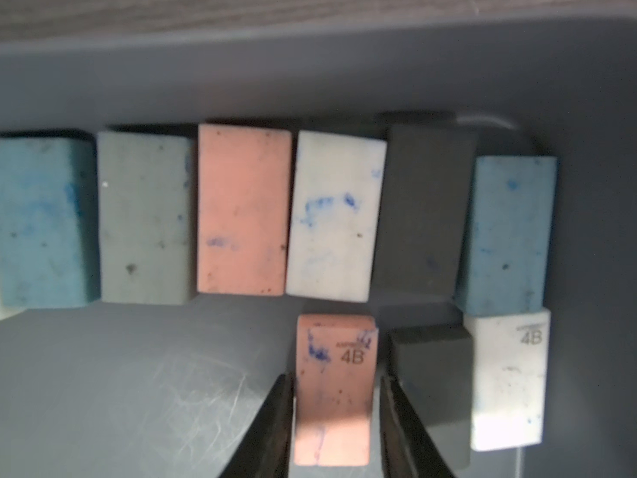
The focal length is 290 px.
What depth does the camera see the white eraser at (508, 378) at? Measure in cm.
Somewhere near 9.2 centimeters.
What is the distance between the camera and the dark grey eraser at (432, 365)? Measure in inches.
The depth is 3.5 inches.
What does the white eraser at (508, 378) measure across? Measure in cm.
It measures about 2.3 centimeters.
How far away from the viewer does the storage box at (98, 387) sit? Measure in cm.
It's 9.7 centimeters away.
